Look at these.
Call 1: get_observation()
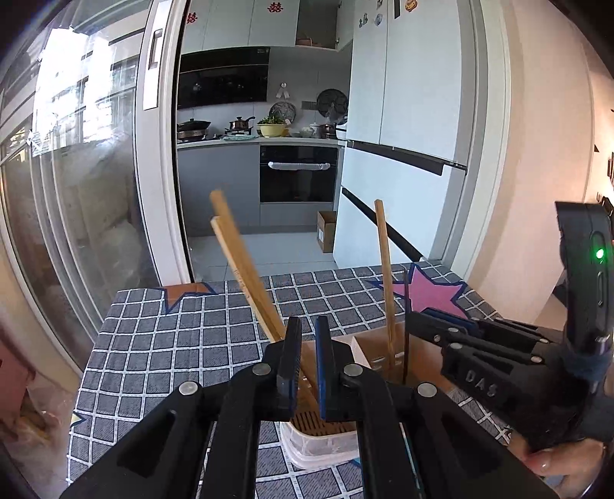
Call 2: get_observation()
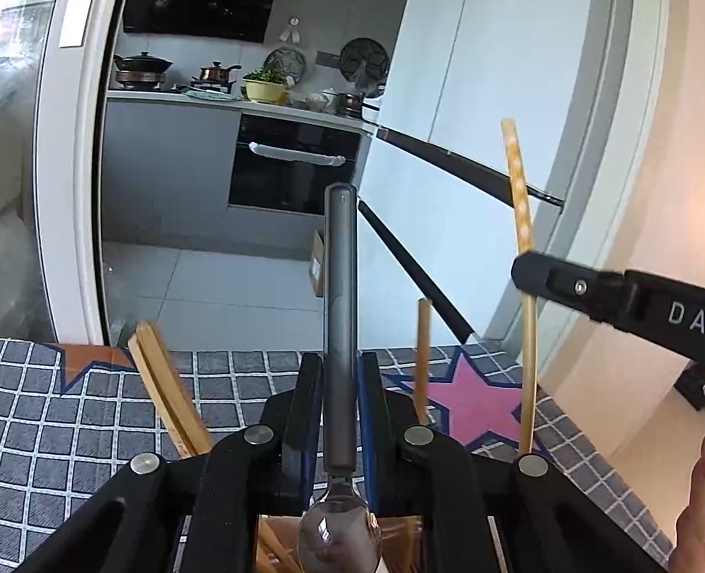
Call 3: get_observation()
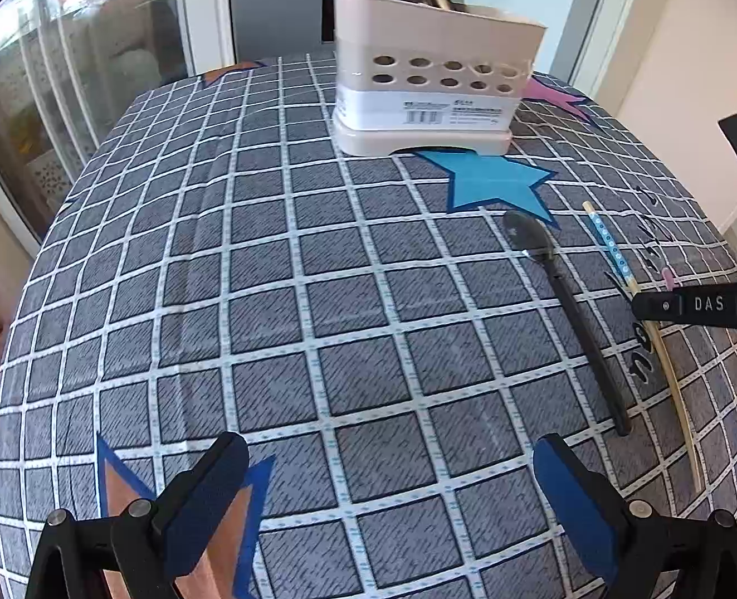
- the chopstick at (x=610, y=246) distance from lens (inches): 8.3
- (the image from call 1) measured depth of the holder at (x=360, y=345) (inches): 7.1
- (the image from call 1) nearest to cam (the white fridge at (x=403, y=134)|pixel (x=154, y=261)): pixel (x=154, y=261)
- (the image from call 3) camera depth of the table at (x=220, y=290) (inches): 7.1
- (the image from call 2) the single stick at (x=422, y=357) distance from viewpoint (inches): 7.1
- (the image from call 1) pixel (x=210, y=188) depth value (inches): 63.8
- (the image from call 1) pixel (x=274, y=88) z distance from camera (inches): 67.2
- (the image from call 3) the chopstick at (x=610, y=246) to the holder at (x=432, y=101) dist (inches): 6.8
